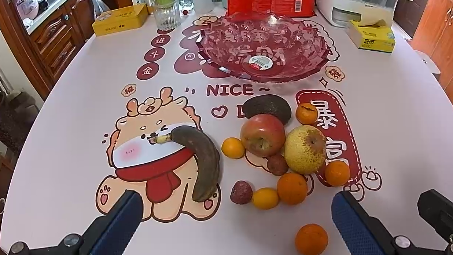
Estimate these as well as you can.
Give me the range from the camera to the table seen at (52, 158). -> 0.345 m
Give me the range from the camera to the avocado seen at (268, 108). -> 0.352 m
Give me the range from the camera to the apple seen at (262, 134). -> 0.311 m
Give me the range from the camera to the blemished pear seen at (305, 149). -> 0.291 m
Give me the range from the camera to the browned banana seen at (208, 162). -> 0.316 m
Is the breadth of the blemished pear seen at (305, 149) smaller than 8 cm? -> Yes
